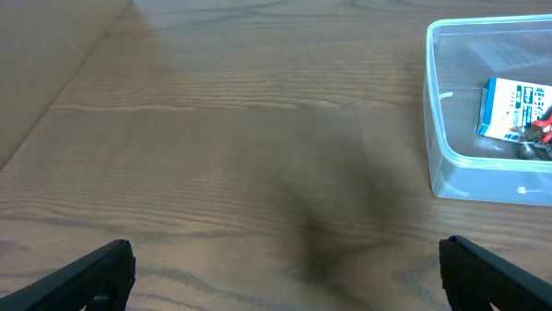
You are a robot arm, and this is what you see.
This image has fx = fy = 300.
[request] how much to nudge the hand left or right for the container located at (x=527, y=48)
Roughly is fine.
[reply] 11 in right
